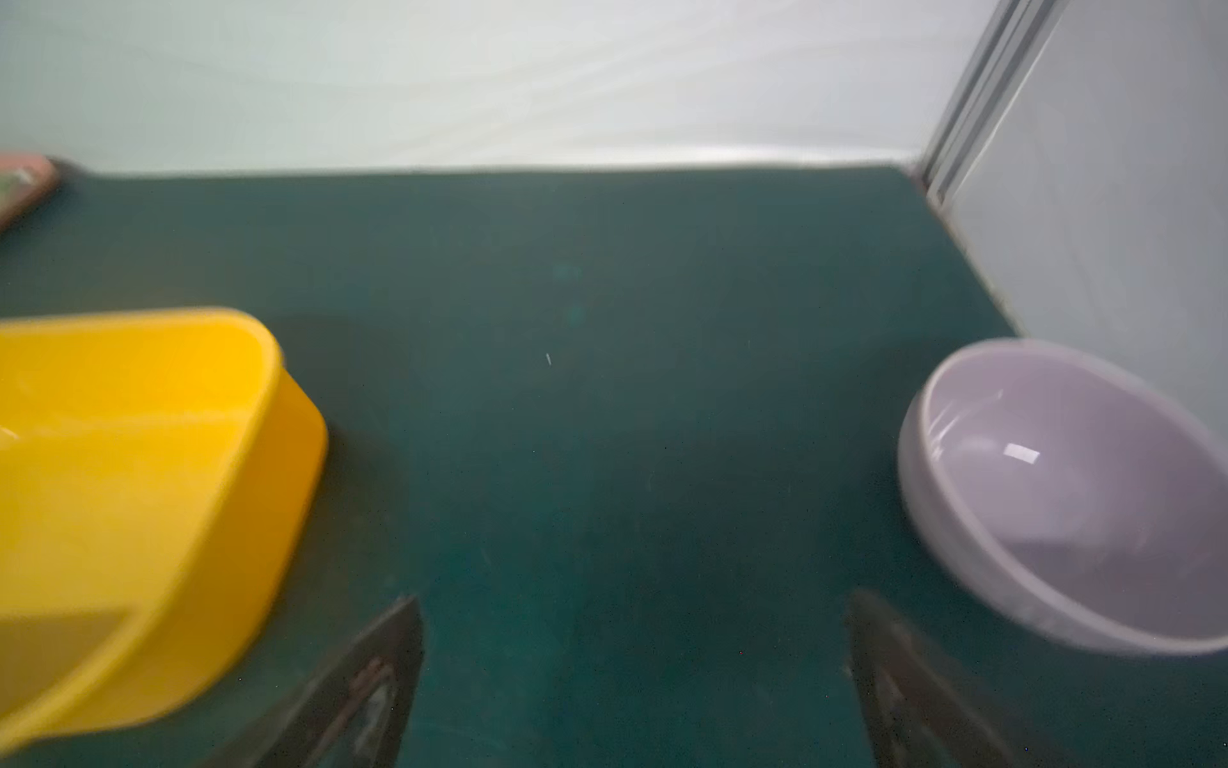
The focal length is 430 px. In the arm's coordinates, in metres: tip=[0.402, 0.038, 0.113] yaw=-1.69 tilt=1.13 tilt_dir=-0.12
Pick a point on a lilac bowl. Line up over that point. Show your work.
Lilac bowl: pixel (1062, 478)
Where the gripper would land: (623, 684)
Offset right in the image ≈ 0.225 m
Offset up in the image ≈ 0.082 m
Image right, in the arm's axes = (cos(yaw), sin(yaw)) = (cos(-1.69), sin(-1.69)) = (-0.119, -0.993)
Image up, in the arm's axes = (-sin(yaw), cos(yaw)) = (0.993, -0.119)
Move = offset right × image right + offset up × image up = 0.225 × (-0.119, -0.993) + 0.082 × (0.993, -0.119) = (0.055, -0.233) m
Target = tip + move = (0.402, 0.038) + (0.055, -0.233) = (0.457, -0.195) m
Distance to move = √(0.055² + (-0.233)²) = 0.239 m
Lined up already (within 0.02 m)? 0.239 ≥ 0.02, so no
